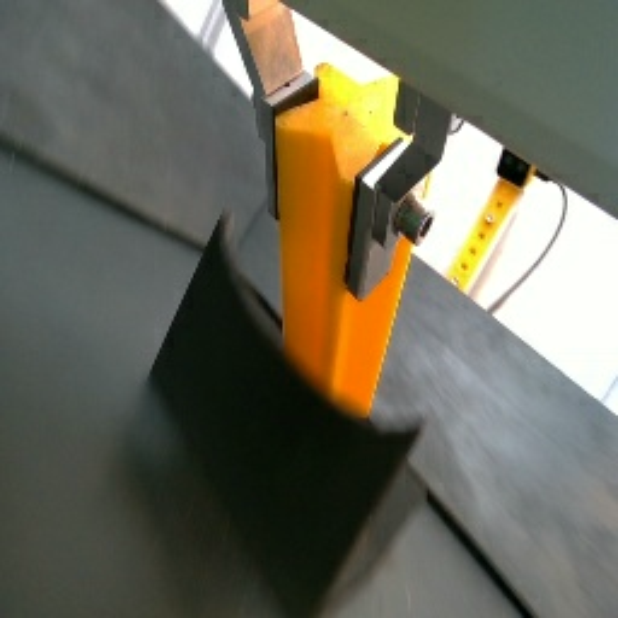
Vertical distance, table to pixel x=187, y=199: 3.4 cm
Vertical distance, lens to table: 9.5 cm
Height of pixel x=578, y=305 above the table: 21.8 cm
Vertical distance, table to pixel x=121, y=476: 0.0 cm
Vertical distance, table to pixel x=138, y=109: 7.0 cm
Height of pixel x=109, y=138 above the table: 4.0 cm
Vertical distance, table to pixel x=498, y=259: 21.2 cm
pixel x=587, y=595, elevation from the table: 3.5 cm
